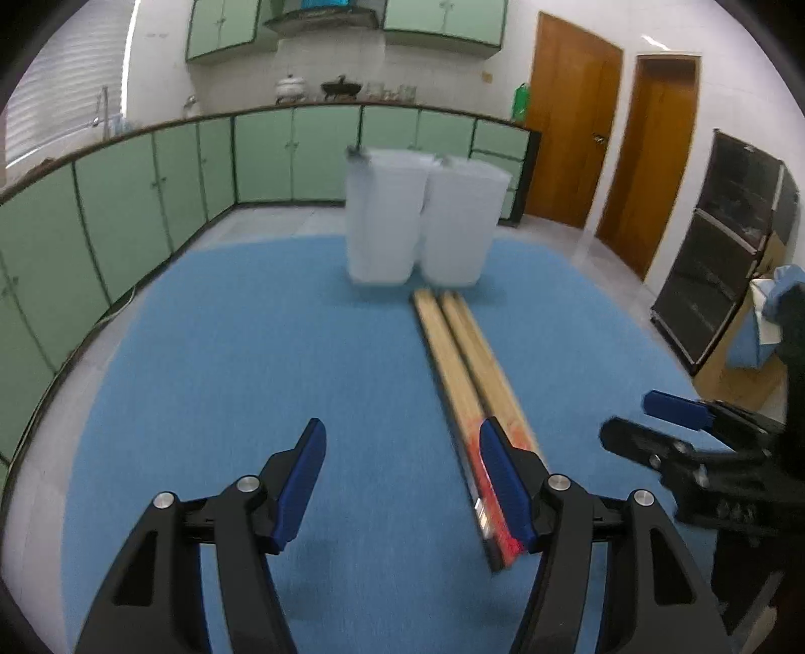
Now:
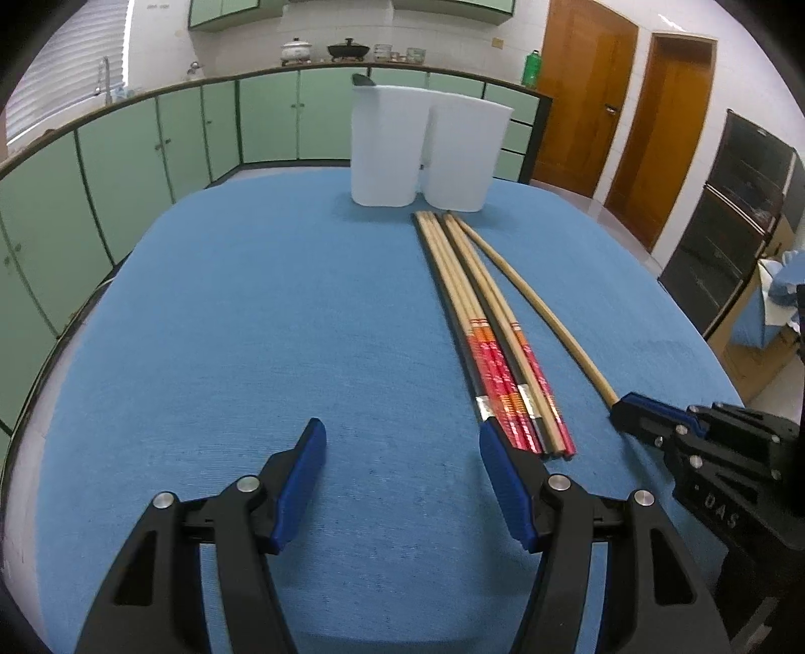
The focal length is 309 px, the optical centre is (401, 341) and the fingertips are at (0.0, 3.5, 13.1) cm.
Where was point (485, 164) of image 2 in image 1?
[481, 234]
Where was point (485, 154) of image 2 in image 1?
[482, 224]
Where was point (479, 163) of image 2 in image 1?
[475, 233]
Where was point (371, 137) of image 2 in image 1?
[367, 216]
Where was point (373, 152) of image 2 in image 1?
[369, 228]
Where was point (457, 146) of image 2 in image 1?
[453, 219]
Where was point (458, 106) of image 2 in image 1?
[454, 179]
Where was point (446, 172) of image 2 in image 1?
[443, 244]
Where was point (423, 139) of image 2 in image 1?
[419, 215]
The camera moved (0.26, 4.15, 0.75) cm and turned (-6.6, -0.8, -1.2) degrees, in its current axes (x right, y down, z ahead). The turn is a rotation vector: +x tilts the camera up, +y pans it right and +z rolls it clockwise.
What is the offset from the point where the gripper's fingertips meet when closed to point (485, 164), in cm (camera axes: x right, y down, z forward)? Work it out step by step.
In image 1: (481, 234)
Lens distortion: too large to triangulate
Depth: about 25.6 cm
Right of the camera: about 8.1 cm
Down from the camera: about -17.1 cm
From the fingertips = (right, down, depth) - fingertips = (8.1, -17.1, 25.6) - (0.0, 3.5, 13.1) = (8.1, -20.6, 12.5) cm
Is that point where the fingertips would close? no
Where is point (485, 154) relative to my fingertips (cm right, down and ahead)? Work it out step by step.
In image 1: (482, 224)
Lens distortion: too large to triangulate
Depth: about 24.6 cm
Right of the camera: about 8.0 cm
Down from the camera: about -17.8 cm
From the fingertips = (right, down, depth) - fingertips = (8.0, -17.8, 24.6) - (0.0, 3.5, 13.1) = (8.0, -21.3, 11.5) cm
Is that point where the fingertips would close? no
